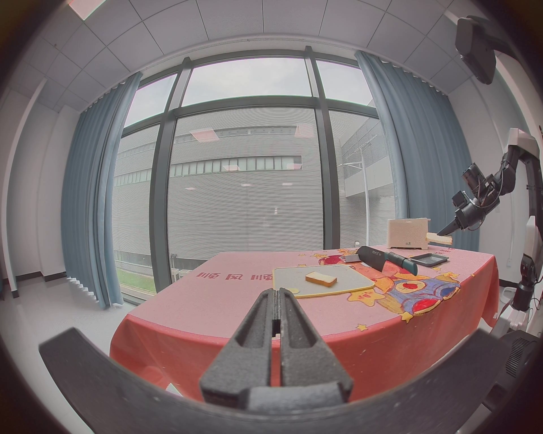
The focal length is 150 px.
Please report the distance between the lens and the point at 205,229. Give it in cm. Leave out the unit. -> 119.5
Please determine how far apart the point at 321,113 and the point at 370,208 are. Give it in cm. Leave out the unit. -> 91.1
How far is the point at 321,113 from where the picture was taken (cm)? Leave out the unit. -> 107.2
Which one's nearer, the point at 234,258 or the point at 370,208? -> point at 234,258
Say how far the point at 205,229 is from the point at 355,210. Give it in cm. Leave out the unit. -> 125.4
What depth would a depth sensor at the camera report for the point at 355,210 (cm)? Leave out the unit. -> 109.3
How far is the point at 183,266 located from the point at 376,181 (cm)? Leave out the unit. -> 187.6
